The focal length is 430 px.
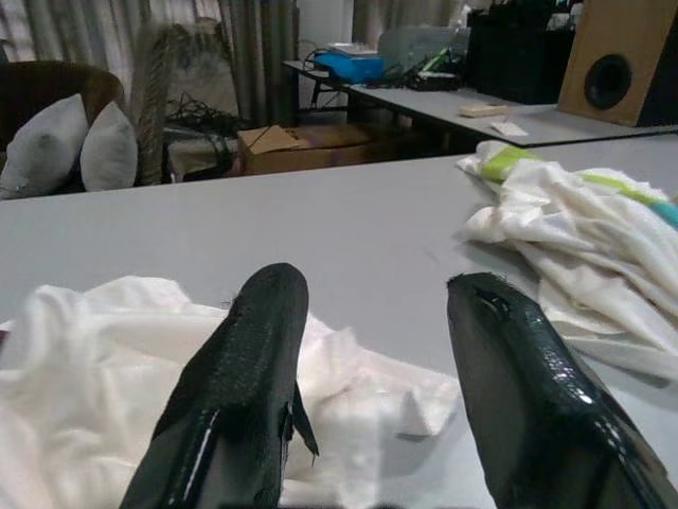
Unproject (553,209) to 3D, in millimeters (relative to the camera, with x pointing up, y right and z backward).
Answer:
(38, 179, -368)

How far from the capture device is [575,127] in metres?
0.89

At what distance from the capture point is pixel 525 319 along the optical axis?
7.2 centimetres

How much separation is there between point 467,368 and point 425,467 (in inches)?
5.83

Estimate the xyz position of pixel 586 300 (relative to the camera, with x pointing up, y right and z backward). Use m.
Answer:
(-0.035, 0.180, -0.321)

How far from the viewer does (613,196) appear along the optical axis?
0.36 metres

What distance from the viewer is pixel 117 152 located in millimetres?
1156

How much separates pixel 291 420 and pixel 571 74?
1.16m

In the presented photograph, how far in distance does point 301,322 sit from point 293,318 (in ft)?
0.04

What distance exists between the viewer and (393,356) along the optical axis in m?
0.28

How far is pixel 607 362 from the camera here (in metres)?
0.29

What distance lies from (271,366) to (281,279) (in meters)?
0.03

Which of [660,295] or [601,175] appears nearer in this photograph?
[660,295]

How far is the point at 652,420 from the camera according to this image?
0.815 feet

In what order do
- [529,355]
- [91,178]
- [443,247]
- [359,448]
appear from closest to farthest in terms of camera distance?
[529,355] < [359,448] < [443,247] < [91,178]

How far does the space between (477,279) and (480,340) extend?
0.041ft

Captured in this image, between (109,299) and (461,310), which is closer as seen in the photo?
(461,310)

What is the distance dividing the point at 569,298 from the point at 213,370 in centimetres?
33.6

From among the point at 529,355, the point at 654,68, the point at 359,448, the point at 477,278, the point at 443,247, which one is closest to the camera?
the point at 529,355

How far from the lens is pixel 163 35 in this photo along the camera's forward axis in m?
1.09

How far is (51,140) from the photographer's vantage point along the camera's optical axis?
1115 millimetres

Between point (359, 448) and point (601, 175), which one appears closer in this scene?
point (359, 448)

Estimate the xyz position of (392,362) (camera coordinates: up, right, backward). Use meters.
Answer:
(-0.068, 0.031, -0.274)
